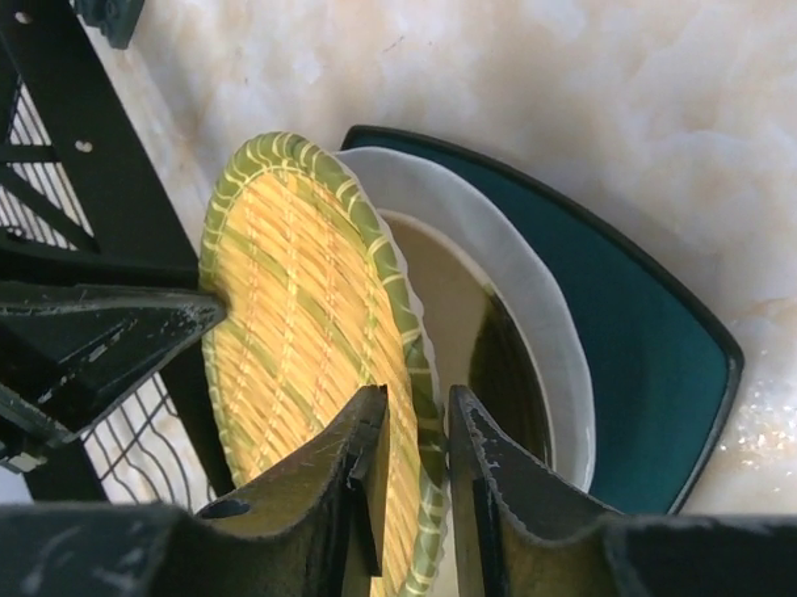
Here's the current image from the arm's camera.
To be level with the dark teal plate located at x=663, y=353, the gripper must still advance 23 mm.
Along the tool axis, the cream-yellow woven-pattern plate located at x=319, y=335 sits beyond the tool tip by 49 mm.
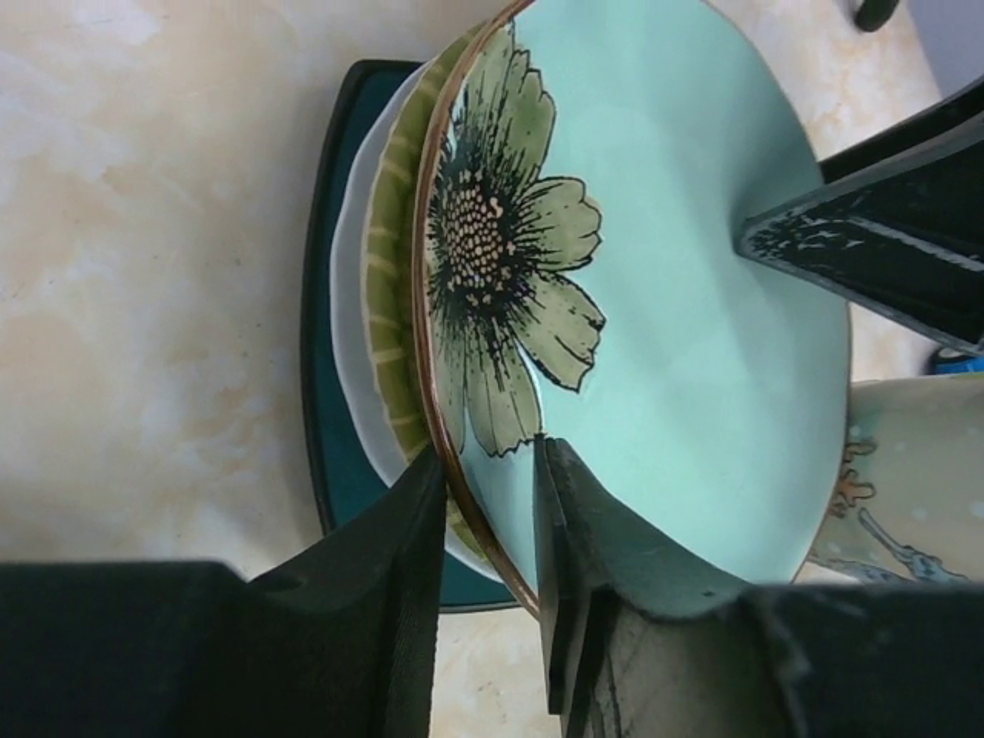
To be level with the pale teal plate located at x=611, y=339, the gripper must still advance 52 mm.
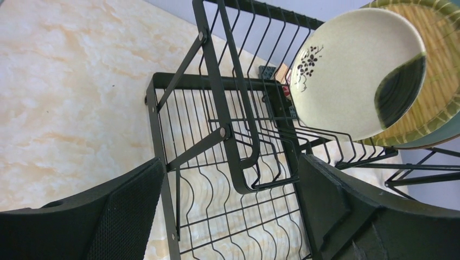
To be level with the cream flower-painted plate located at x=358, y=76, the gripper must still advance 144 mm.
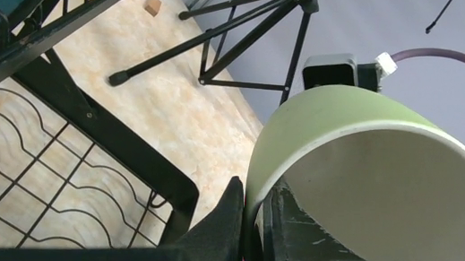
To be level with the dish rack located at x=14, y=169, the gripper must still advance 132 mm.
